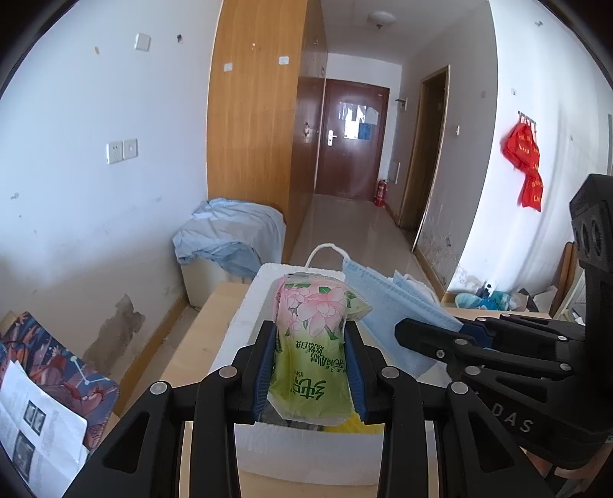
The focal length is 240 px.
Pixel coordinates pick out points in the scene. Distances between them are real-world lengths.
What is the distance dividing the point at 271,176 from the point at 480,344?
148.5 centimetres

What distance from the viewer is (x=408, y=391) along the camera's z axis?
6.7cm

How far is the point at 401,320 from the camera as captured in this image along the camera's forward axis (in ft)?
0.45

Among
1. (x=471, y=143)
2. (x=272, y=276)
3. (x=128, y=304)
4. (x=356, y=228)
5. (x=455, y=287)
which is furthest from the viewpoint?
(x=356, y=228)

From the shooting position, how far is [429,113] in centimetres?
203.5

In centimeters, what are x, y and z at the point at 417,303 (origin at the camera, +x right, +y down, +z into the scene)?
(6.6, 2.2, 13.2)

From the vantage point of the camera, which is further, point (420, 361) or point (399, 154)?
point (399, 154)

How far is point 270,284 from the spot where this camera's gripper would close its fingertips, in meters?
0.09

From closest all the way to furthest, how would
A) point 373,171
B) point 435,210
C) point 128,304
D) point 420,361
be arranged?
point 420,361
point 128,304
point 435,210
point 373,171

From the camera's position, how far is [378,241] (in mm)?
2513

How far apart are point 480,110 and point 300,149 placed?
4.661ft

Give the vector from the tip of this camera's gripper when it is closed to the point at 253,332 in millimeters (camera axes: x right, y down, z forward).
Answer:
(-39, 13, 33)

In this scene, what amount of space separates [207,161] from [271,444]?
65.13 inches

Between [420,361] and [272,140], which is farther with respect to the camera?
[272,140]

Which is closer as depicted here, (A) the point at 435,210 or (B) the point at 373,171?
(A) the point at 435,210

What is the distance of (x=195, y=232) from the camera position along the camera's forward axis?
118.8 centimetres

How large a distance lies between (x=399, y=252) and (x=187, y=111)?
2.25 m

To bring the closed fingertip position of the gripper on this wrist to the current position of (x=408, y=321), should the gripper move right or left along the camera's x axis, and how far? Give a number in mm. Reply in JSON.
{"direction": "right", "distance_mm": 60}

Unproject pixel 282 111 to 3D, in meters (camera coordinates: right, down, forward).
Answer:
(-0.155, -0.930, 1.190)

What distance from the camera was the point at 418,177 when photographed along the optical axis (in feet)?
8.19

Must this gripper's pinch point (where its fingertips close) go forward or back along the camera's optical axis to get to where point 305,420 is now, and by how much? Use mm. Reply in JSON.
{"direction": "back", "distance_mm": 35}

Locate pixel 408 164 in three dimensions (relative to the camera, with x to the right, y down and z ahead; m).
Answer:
(1.282, -1.302, 2.628)

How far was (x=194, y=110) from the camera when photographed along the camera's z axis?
1.05 m

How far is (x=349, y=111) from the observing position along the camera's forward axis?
3.12 meters

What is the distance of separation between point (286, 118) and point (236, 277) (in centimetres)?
98.4

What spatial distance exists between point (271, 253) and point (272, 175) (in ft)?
1.66

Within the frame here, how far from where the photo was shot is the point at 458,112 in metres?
1.33
